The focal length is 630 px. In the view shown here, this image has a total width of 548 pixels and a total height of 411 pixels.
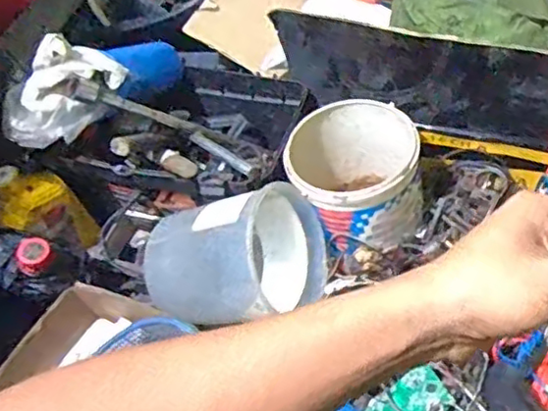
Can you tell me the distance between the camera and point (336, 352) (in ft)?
1.06

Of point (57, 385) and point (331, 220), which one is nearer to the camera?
point (57, 385)

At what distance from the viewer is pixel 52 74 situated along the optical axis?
836 mm

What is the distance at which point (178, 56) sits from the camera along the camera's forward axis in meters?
1.03

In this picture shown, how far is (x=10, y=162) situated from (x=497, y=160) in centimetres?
69.1

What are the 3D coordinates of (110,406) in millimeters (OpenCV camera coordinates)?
(-75, 95, 321)

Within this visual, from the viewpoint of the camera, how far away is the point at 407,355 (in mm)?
325

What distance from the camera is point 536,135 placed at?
83.2 centimetres

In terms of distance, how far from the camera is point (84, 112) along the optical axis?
0.87 m

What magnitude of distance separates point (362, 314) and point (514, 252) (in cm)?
8.6

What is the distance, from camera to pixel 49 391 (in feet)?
1.07

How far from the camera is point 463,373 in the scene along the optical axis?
781 mm

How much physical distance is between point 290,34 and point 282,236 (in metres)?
0.28

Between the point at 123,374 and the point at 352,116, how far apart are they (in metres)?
0.68

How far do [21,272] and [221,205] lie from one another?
0.25 m

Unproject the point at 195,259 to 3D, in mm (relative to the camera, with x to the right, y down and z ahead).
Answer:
(-88, 63, 782)

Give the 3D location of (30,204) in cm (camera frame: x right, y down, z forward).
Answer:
(-32.8, -0.4, 93.5)

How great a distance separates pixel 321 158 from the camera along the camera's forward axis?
0.96m

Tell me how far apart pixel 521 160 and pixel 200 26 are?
522 millimetres
